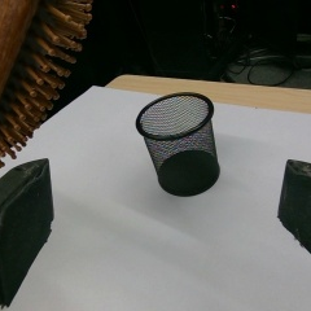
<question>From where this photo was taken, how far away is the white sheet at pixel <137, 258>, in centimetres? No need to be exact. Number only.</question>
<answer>31</answer>
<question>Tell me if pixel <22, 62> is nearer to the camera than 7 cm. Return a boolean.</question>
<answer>false</answer>
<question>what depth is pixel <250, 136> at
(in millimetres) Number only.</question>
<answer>406</answer>
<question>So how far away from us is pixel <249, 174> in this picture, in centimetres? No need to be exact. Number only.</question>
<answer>36</answer>
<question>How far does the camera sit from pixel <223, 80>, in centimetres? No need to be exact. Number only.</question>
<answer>180</answer>
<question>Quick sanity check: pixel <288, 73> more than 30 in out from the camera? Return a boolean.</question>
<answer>true</answer>
